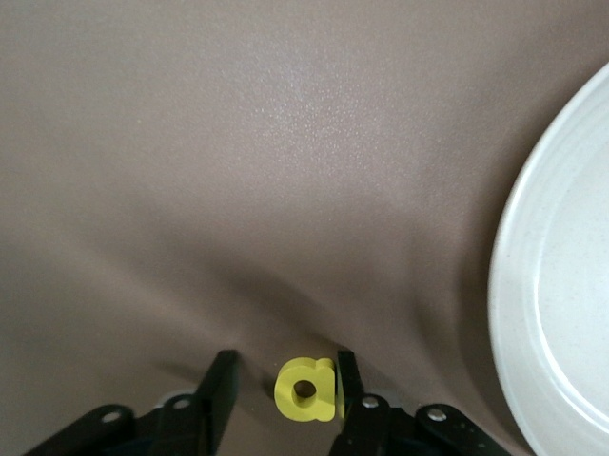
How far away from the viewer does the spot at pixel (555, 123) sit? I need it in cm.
11.9 cm

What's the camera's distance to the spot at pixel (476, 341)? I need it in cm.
15.2 cm

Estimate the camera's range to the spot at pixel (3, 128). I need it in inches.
5.8 in

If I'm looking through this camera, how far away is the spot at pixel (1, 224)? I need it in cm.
15.3 cm

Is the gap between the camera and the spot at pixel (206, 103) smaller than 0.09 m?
No

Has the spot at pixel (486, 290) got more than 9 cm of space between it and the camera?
Yes

